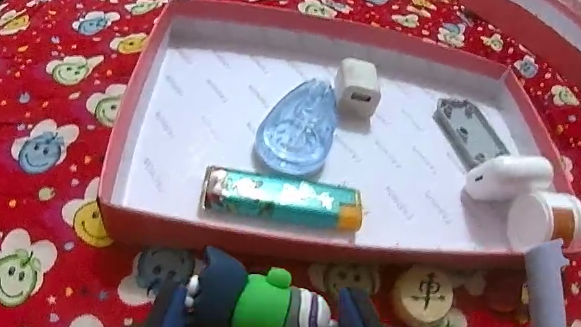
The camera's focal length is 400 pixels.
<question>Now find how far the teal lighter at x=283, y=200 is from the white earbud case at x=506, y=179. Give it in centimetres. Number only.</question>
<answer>13.0</answer>
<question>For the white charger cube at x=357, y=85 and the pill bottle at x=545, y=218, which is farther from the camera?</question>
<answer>white charger cube</answer>
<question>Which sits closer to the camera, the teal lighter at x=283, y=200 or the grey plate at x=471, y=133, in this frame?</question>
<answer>teal lighter</answer>
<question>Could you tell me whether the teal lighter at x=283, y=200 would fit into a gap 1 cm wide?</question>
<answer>No.</answer>
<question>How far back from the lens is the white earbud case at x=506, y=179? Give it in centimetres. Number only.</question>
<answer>19.4</answer>
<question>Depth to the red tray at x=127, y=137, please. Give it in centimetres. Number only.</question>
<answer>19.4</answer>
